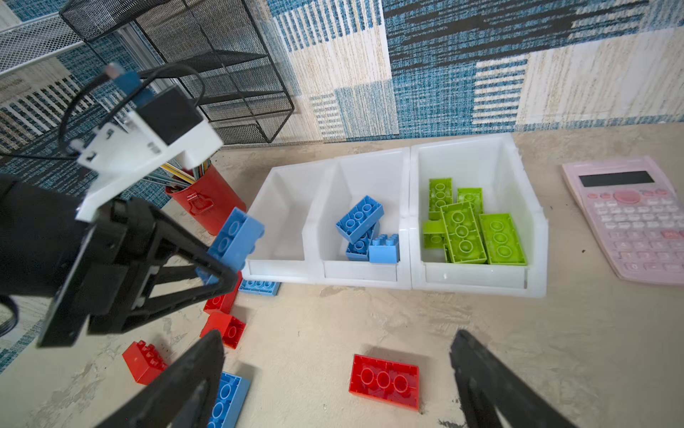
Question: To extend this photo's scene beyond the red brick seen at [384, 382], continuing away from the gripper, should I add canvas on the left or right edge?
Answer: right

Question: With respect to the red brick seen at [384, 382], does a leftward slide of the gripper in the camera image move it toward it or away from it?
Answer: away from it

